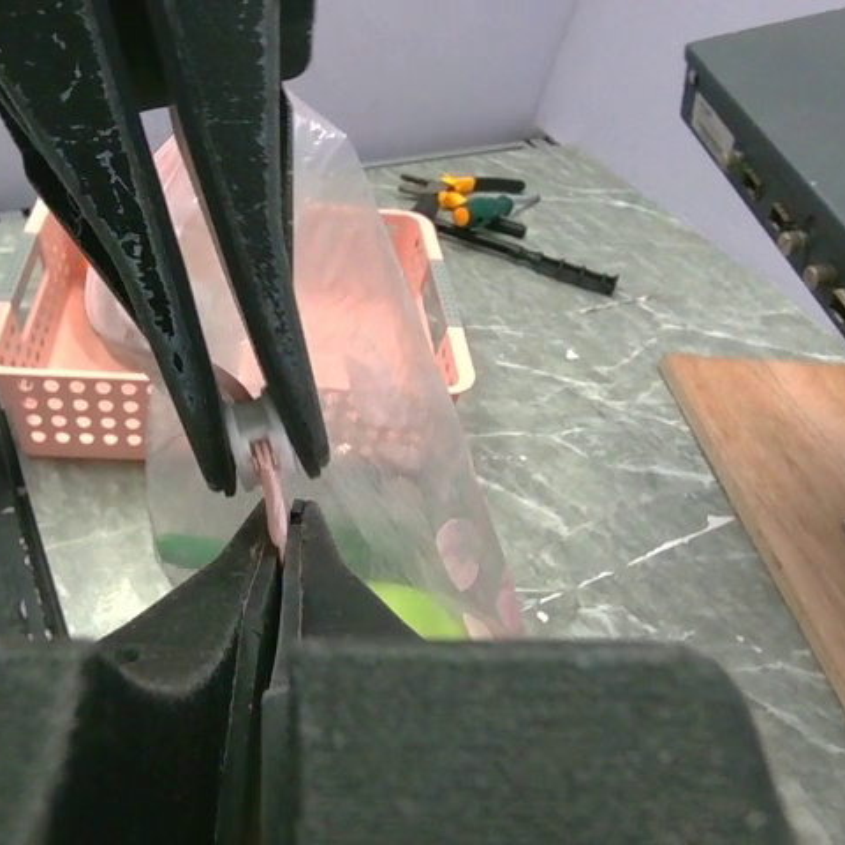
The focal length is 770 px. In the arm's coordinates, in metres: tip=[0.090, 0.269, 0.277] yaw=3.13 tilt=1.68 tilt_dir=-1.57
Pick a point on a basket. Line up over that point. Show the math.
Basket: at (73, 396)
Where the gripper would land: (288, 514)
Error right in the image ≈ -0.125 m
Error up in the image ≈ 0.240 m
Image right, in the arm's axes = (cos(yaw), sin(yaw)) = (cos(3.13), sin(3.13)) = (-1.000, 0.012)
Image up, in the arm's axes = (-sin(yaw), cos(yaw)) = (-0.012, -1.000)
Move = error right × image right + error up × image up = -0.125 × (-1.000, 0.012) + 0.240 × (-0.012, -1.000) = (0.122, -0.241) m
Goal = tip + move = (0.090, 0.269) + (0.122, -0.241) = (0.212, 0.028) m
Length of the move = √(0.122² + (-0.241)²) = 0.270 m
Lined up already (within 0.02 m)? 0.270 ≥ 0.02, so no
